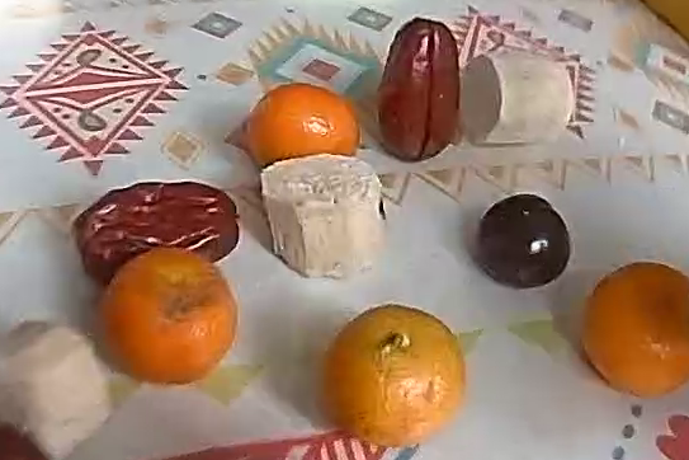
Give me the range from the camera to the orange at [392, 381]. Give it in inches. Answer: 6.6
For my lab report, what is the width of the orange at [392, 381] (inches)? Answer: 1.3
